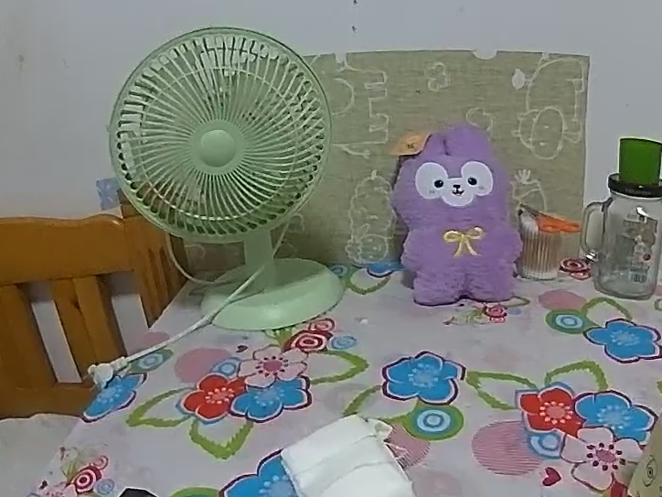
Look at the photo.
Would the purple plush toy be on the left or right hand side of a person facing the camera head-on?
left
If the green fan is towed to the right on screen, is it being pulled toward the purple plush toy?
yes
